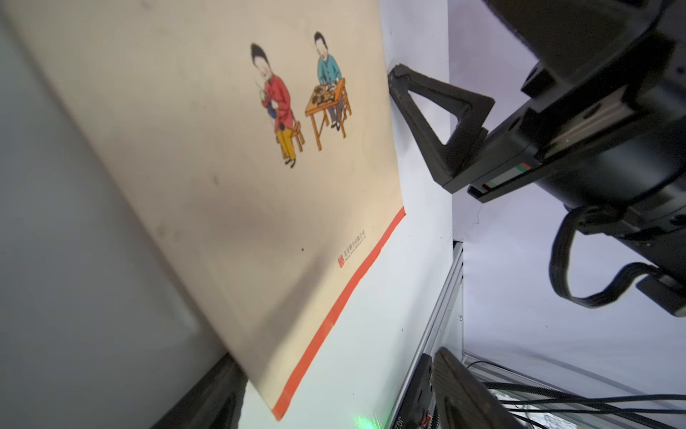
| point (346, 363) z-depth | 16 cm |
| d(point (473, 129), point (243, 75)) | 15 cm |
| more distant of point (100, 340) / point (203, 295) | point (203, 295) |
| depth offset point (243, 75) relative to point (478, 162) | -6 cm |
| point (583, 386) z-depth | 46 cm |
